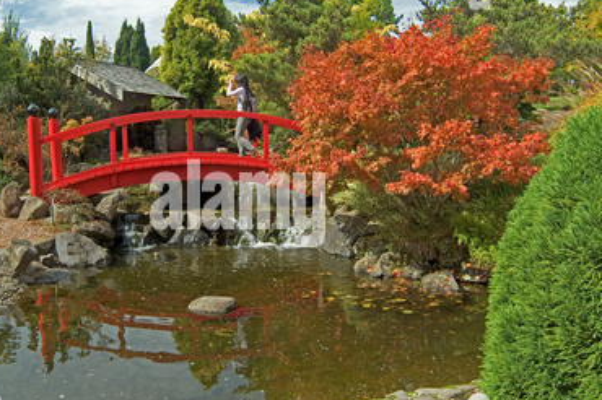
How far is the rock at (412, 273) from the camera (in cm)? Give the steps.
Opposite edges: (400, 270), (423, 274)
Physical size ≈ 38.8 cm
Size in pixels = sqrt((423 - 400)^2 + (274 - 270)^2) = 23 px
Focal length ≈ 550 px
Depth = focal length * physical size / size in pixels = 550 * 38.8 / 23 = 927.8 cm
